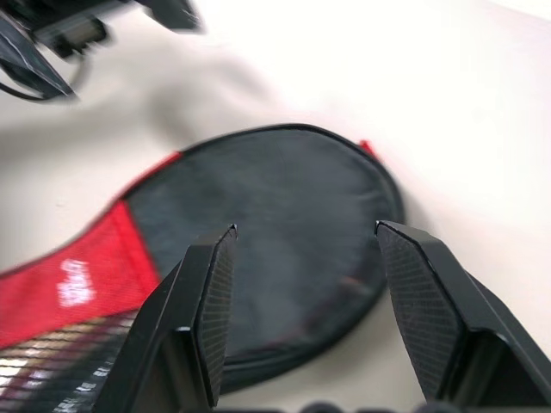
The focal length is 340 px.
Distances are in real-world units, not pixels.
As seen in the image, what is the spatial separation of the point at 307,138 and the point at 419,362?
204mm

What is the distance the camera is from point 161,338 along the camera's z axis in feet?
0.194

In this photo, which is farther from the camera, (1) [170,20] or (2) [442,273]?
(1) [170,20]

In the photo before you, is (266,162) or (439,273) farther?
(266,162)

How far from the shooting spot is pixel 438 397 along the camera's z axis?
6.8cm

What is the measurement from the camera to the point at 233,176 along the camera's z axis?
252 millimetres

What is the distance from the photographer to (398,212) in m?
0.225

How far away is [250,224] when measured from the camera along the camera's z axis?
0.787 ft

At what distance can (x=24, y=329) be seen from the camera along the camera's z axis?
0.203 m

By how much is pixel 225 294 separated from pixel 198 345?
2.0 cm

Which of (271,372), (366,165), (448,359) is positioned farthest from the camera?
(366,165)

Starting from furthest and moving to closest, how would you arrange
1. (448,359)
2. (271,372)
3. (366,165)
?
(366,165), (271,372), (448,359)

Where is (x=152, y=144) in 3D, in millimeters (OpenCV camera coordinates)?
(-104, -54, 300)

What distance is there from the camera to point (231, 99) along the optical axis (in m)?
0.336

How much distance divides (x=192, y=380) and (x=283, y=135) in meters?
0.218

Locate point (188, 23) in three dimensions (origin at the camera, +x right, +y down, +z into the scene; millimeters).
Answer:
(-43, -95, 177)

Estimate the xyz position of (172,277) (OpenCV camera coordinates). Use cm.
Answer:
(-2.1, 1.5, 7.3)

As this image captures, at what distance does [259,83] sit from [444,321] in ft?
1.061

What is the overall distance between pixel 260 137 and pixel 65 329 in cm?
18.2

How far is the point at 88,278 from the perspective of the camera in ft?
0.716

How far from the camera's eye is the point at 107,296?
0.690 ft

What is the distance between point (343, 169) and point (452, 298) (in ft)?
0.614
